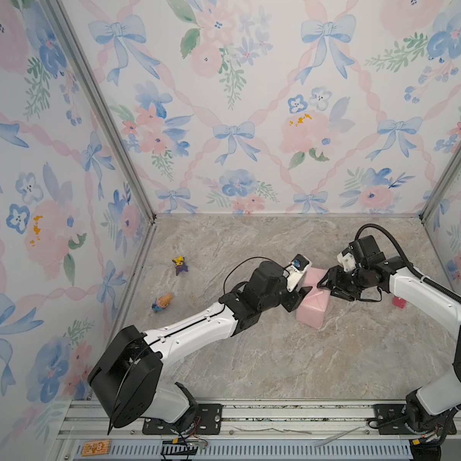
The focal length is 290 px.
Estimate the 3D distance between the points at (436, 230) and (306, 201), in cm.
56.2
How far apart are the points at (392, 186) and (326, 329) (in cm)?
65.7
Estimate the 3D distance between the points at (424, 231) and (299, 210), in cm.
55.4
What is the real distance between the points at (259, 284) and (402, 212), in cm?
94.1
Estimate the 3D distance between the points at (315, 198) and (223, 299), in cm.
75.1
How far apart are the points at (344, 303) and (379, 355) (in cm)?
19.1
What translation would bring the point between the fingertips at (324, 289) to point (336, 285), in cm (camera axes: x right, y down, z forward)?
1.2, -2.8, -10.7
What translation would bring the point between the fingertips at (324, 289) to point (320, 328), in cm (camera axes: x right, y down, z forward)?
-0.6, 13.1, 4.0
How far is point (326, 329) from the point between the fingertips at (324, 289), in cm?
14.2
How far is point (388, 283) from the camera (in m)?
0.63
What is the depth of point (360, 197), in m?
1.22
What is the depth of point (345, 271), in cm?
81.6
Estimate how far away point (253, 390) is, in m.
0.80
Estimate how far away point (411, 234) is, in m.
1.19
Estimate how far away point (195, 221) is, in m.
1.23
